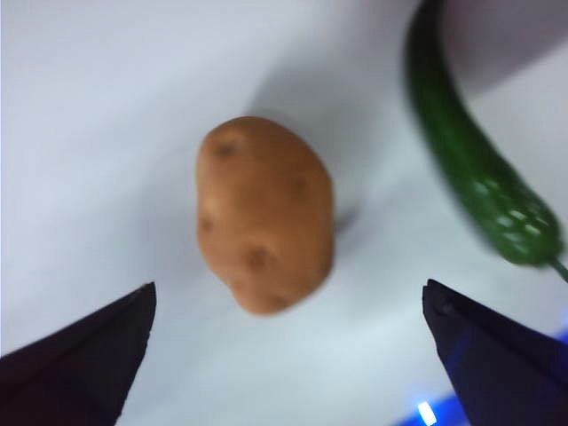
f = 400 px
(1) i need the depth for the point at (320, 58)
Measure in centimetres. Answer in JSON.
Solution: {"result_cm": 22.9}
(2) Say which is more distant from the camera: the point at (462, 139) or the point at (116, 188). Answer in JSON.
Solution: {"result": "point at (116, 188)"}
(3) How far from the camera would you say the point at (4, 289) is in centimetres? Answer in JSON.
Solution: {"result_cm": 22.7}
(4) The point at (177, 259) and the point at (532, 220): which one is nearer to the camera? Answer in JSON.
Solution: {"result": "point at (532, 220)"}
